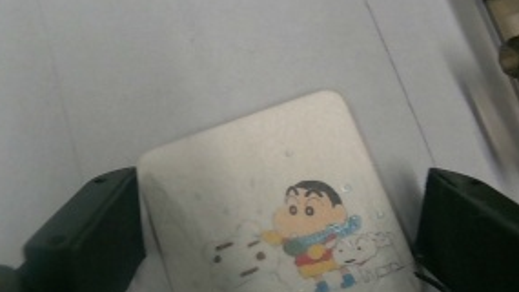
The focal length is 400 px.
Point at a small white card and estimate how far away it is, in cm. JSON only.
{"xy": [286, 258], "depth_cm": 9.7}
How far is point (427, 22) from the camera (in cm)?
11.3
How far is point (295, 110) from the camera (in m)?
0.106
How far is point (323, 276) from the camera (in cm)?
9.6
